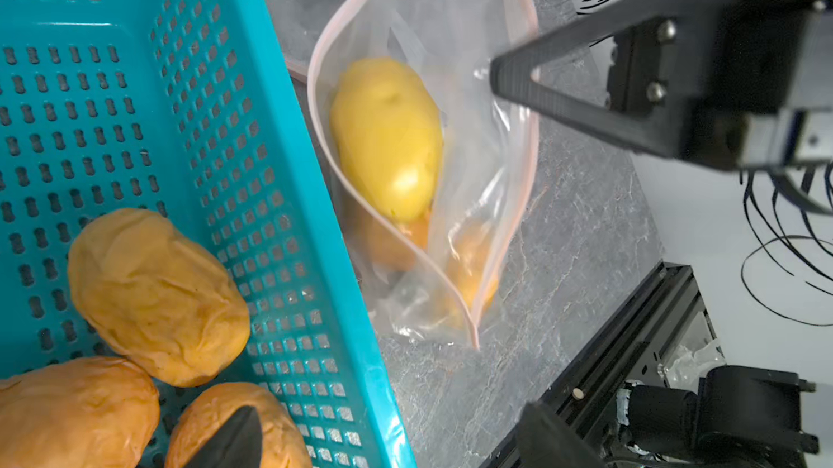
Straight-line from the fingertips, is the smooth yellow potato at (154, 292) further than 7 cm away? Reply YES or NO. YES
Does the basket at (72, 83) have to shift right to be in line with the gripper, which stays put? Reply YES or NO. YES
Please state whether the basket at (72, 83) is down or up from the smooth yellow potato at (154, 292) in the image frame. up
